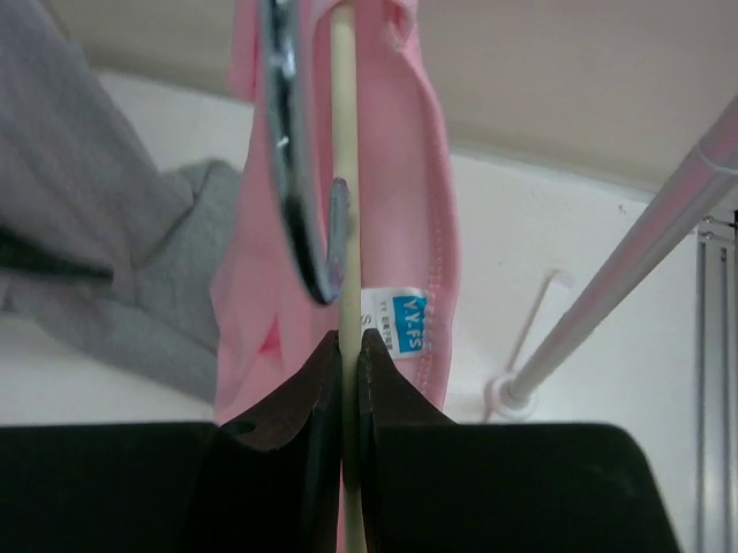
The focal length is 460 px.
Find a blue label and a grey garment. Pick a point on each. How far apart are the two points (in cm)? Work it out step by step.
Blue label: at (408, 305), depth ≈ 17.3 cm
Grey garment: at (83, 190), depth ≈ 48.7 cm
Difference across the image ≈ 34.2 cm
Depth difference = 48.7 - 17.3 = 31.4 cm
Total distance = sqrt(difference across the image^2 + depth difference^2) = sqrt(34.2^2 + 31.4^2) = 46.4 cm
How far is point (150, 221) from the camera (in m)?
0.61
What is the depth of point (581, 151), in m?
0.69
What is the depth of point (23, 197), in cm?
42.5
